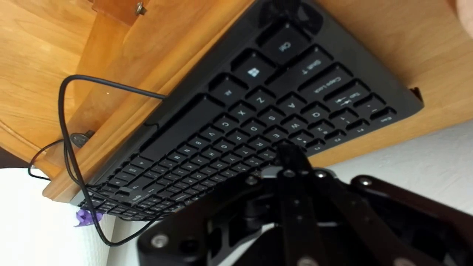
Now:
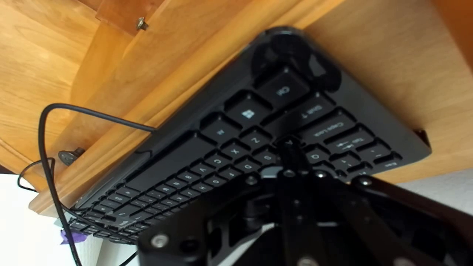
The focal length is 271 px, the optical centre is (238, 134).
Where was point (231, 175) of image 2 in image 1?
[238, 138]
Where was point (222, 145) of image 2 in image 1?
[229, 107]
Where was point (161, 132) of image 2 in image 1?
[172, 98]
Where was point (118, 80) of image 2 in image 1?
[126, 58]
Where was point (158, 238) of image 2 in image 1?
on the gripper
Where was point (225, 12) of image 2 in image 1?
out of view
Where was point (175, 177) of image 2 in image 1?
[186, 143]
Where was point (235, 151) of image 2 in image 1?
[241, 113]
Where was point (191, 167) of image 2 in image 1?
[201, 132]
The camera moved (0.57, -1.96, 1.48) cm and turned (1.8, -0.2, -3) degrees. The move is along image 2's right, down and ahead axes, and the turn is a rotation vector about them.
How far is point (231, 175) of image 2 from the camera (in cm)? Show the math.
Same point in image 1: (238, 138)
Lens distortion: small
Without the rotation = (238, 138) rotated by (-1.8, 0.2, 3) degrees = (239, 147)
Parallax in y = 147 − 175 = -28 px
Pixels from centre = 147 − 134 = 13 px
Depth = (focal length × move down − pixels from centre × move ahead) ÷ parallax = (271 × (-1.96) − 13 × 1.48) ÷ (-28) = (-531.16 − 19.24) ÷ (-28) = -550.4 ÷ (-28) = 19.7 cm
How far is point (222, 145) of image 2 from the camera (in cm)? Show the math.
Same point in image 1: (229, 107)
Lens distortion: small
Without the rotation = (229, 107) rotated by (-1.8, 0.2, 3) degrees = (231, 115)
Parallax in y = 115 − 145 = -30 px
Pixels from centre = 115 − 134 = -19 px
Depth = (focal length × move down − pixels from centre × move ahead) ÷ parallax = (271 × (-1.96) − (-19) × 1.48) ÷ (-30) = (-531.16 − (-28.12)) ÷ (-30) = -503.04 ÷ (-30) = 16.8 cm
